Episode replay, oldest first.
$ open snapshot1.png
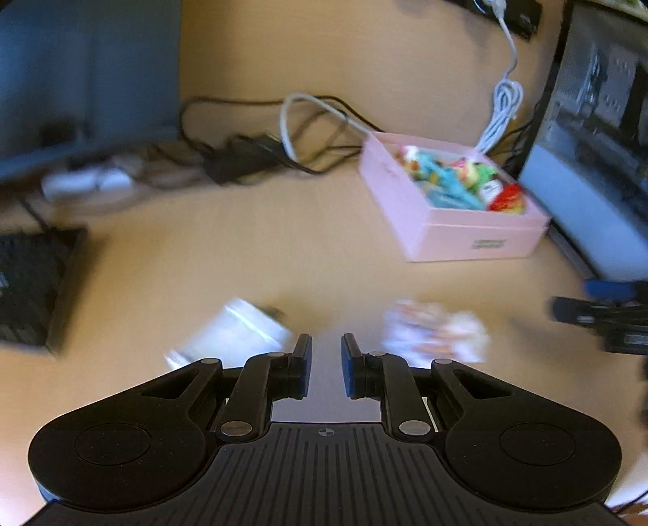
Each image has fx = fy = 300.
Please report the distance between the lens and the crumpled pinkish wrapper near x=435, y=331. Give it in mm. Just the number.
207
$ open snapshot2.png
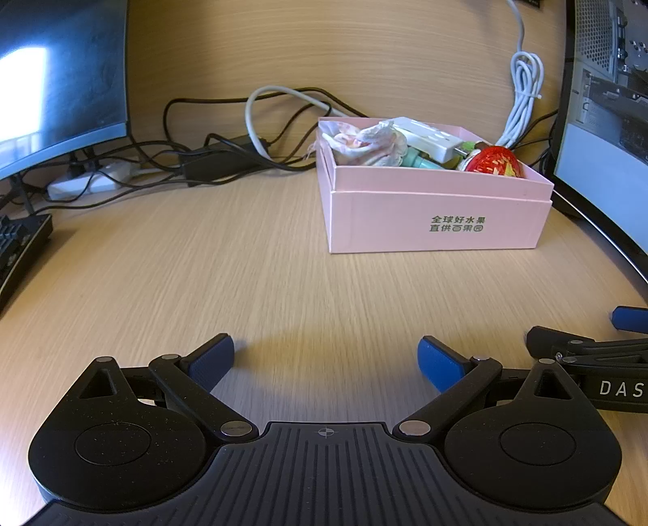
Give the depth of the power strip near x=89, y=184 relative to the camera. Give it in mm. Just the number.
329
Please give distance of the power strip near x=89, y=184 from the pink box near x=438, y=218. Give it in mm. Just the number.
448
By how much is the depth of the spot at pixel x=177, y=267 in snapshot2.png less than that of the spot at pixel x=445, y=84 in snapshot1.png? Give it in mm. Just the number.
184
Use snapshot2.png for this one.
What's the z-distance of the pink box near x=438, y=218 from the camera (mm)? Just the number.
221
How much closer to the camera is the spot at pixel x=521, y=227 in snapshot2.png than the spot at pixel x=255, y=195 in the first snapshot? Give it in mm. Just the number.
126
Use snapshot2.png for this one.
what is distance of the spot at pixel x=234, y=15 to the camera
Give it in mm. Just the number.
276
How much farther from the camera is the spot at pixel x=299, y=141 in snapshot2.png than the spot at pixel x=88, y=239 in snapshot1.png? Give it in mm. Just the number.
127
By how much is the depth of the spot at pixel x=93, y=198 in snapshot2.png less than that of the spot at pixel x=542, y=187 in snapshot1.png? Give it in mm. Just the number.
72
